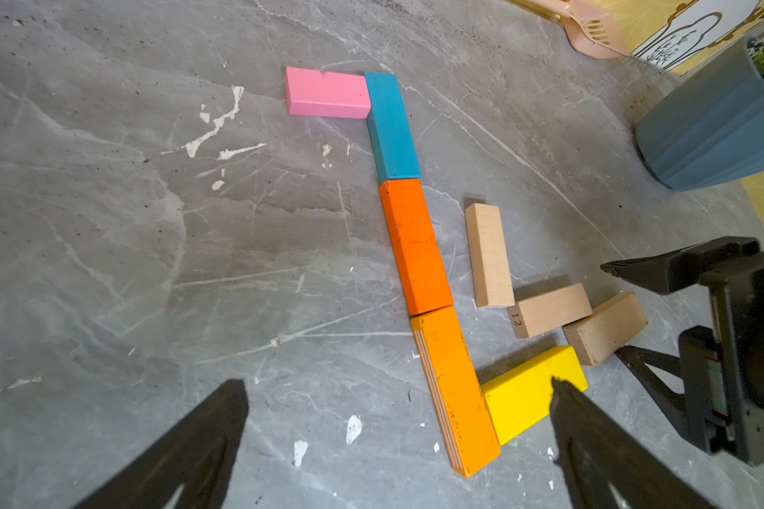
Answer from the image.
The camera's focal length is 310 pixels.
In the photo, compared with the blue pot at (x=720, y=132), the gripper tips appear lower.
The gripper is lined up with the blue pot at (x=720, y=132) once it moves 34.2 cm to the right and 1.9 cm up.
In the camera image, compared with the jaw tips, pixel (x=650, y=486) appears lower.
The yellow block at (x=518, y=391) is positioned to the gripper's right.
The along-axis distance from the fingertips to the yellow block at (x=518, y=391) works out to 7.5 cm.
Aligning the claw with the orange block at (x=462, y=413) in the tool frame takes 4.2 cm to the right and 9.4 cm down.
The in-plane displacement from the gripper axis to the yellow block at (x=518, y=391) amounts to 8.3 cm to the right and 10.0 cm down.
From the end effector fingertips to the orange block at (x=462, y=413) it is 11.8 cm.
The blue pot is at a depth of 32.5 cm.
